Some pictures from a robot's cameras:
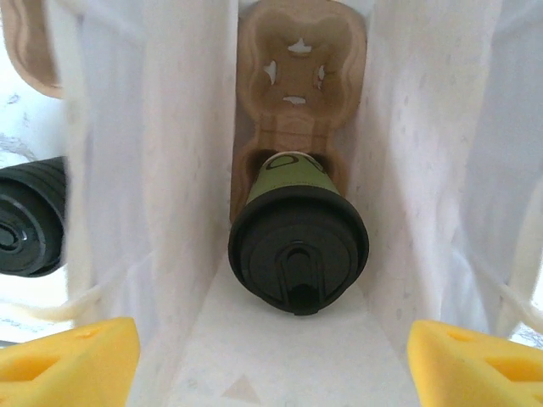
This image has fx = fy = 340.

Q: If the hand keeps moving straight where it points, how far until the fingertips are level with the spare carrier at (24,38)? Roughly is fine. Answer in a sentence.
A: Looking down the gripper's axis, the fingertips are behind the spare carrier at (24,38) by 198mm.
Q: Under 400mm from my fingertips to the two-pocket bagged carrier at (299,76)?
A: yes
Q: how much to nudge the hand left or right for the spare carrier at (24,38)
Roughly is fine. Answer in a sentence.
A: Compared with the fingertips, the spare carrier at (24,38) sits off to the side by 182mm to the left.
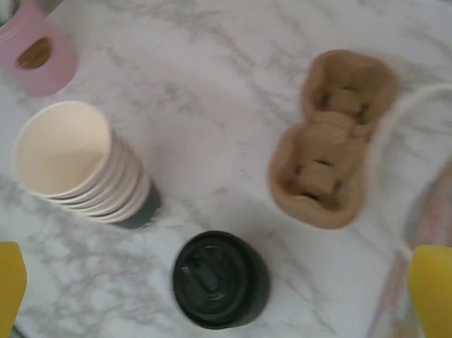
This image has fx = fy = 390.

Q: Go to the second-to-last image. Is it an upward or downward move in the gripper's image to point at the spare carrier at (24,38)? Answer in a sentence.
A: In the wrist camera image, pointing straight at the spare carrier at (24,38) requires the gripper to move up.
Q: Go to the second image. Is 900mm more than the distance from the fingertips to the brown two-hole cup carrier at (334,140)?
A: yes
